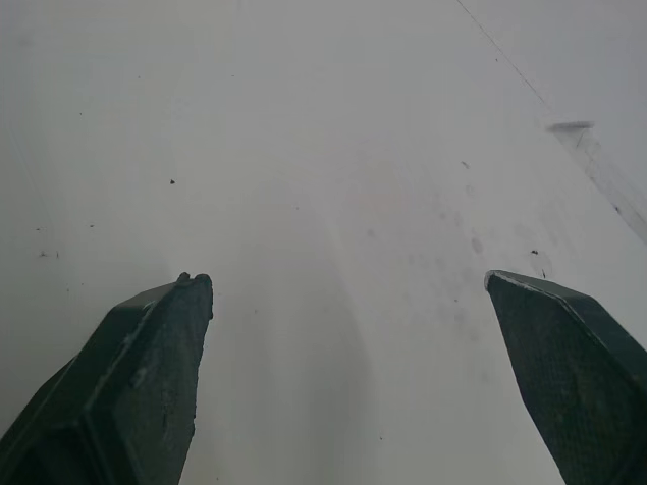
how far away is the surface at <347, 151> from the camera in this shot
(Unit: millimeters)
It's 160 millimeters away.

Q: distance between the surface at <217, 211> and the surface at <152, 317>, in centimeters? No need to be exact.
It comes to 6 centimeters.

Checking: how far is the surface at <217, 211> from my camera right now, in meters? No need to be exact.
The depth is 0.12 meters.

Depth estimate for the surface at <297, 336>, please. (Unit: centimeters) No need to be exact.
12 centimeters.

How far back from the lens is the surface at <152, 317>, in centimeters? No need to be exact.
Estimated at 7 centimeters.

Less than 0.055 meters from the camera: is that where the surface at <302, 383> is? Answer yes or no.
No.

